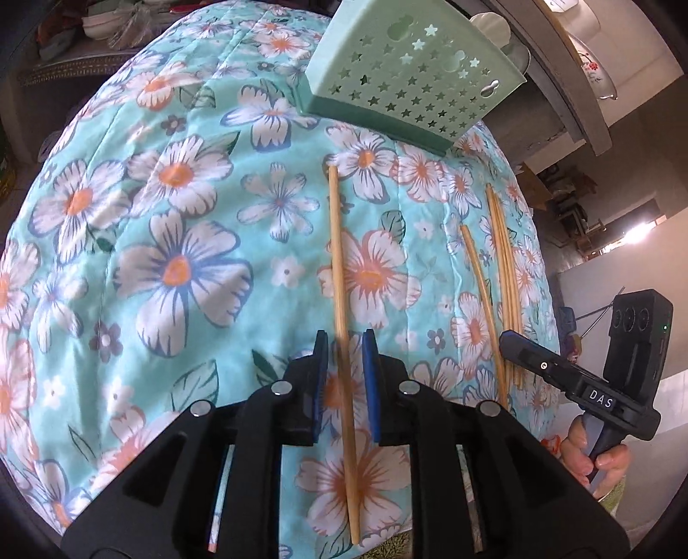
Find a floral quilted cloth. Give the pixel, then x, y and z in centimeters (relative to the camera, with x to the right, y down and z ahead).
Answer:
(180, 240), at (-8.1, -1.6, 11.0)

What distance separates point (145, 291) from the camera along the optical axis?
0.093 m

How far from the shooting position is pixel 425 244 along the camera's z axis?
196mm

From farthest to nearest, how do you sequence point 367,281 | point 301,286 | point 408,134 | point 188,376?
point 408,134
point 367,281
point 301,286
point 188,376

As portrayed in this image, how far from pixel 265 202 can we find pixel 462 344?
17.0cm

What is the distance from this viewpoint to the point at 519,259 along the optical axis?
10.82 inches

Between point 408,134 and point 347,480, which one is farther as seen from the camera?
point 408,134

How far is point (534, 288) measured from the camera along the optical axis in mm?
268

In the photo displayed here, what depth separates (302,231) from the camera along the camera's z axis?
14.8 cm

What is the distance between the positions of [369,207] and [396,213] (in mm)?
24

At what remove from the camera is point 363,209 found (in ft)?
0.585

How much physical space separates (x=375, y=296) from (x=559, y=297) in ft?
8.587

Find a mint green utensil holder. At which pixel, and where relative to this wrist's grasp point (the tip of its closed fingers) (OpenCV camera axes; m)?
(409, 72), offset (0.051, -0.196, 0.033)

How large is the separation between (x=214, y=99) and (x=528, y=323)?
365 mm

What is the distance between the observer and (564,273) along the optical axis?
197.9 centimetres

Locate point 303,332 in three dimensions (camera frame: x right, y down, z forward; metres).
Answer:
(-0.021, 0.029, 0.127)

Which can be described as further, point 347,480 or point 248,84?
point 248,84

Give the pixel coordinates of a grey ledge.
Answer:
[572,86]

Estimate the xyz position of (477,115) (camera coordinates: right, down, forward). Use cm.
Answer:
(14.0, -16.9, 21.9)

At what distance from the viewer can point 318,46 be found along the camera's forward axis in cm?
15.8
